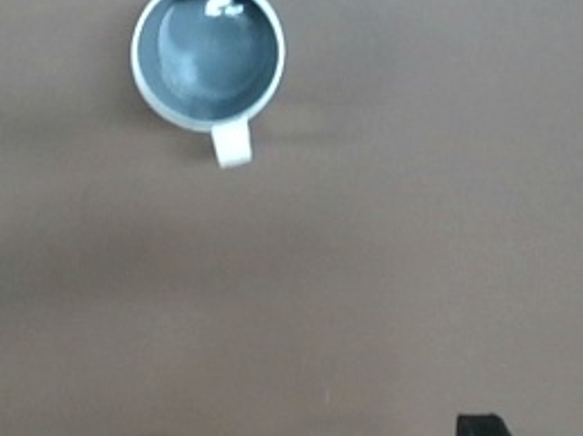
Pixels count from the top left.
Prompt: Let me know the depth of point (x=469, y=394).
Response: 619 millimeters

Prompt: the depth at point (x=154, y=302)?
Response: 594 millimeters

Prompt: Tell me the distance from the camera to point (x=512, y=302).
Response: 604 millimeters

